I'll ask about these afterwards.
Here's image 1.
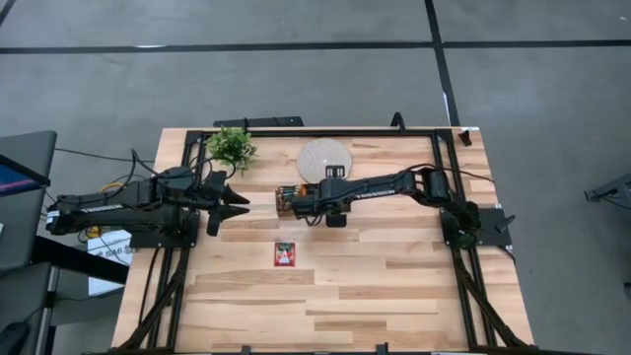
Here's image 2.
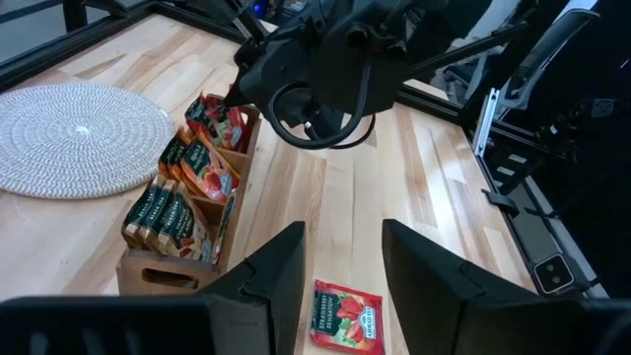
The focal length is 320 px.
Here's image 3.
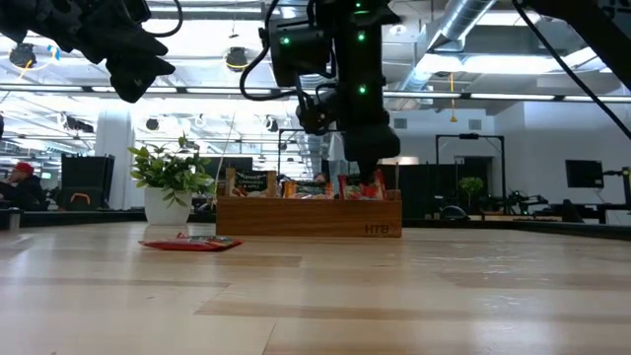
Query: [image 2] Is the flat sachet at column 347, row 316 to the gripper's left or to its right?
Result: My answer: right.
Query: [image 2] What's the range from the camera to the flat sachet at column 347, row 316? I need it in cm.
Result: Depth: 31.2cm.
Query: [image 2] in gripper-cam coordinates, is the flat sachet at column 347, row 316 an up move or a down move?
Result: Shift down, then it points at the flat sachet at column 347, row 316.
